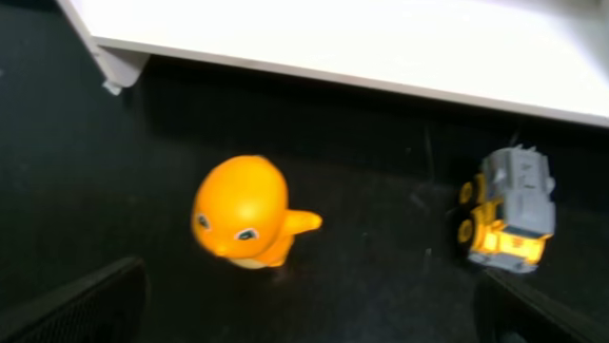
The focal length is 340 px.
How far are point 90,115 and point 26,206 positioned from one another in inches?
4.91

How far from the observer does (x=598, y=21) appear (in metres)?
0.358

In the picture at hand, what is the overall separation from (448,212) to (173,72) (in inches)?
14.67

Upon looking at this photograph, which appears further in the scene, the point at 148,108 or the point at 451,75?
the point at 148,108

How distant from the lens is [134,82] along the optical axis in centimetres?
43.2

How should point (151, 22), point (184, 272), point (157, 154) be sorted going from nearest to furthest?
point (184, 272)
point (151, 22)
point (157, 154)

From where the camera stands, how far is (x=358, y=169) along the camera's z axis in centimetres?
37.4

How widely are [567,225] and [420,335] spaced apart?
192mm

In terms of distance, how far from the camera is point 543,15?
0.361 metres

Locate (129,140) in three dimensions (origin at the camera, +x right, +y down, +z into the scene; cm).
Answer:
(-20.3, -3.5, 38.9)

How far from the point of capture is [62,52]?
1.509ft

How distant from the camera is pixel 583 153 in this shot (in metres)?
0.389

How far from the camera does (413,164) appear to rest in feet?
1.242

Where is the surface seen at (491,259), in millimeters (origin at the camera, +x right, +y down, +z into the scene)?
(163, 77, 300)

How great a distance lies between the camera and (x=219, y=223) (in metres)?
0.209

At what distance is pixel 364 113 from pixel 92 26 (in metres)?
0.303

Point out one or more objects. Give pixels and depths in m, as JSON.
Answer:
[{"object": "grey-and-yellow plastic toy truck", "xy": [511, 209], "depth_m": 0.282}]

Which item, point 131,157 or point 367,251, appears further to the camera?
point 131,157
